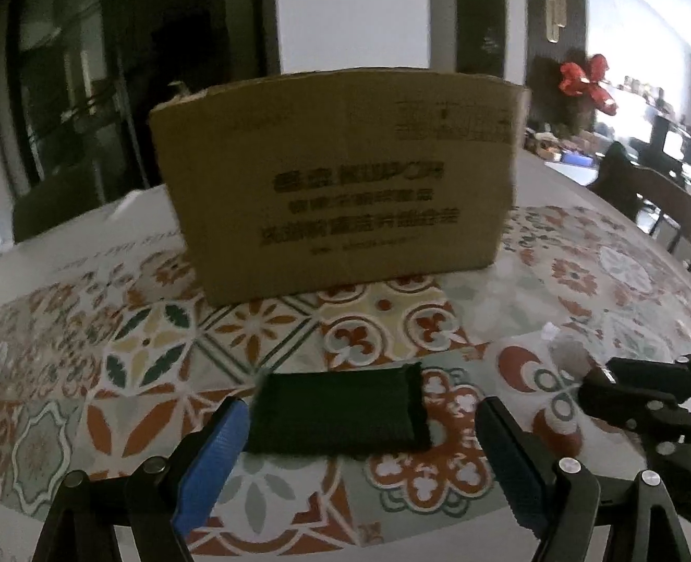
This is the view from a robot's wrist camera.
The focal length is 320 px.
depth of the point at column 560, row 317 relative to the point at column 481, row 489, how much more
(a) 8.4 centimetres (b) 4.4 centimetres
a
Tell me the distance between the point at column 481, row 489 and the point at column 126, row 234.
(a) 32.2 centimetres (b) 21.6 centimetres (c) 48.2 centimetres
c
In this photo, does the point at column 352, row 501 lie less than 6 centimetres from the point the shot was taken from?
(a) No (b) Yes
a
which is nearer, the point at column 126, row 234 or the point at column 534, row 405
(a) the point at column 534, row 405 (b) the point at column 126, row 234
a
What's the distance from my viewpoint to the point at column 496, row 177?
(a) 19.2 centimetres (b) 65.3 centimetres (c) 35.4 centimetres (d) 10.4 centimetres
a
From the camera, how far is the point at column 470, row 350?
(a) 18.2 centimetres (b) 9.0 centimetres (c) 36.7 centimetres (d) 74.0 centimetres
a
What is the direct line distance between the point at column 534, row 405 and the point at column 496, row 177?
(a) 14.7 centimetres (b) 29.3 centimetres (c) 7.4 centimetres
a
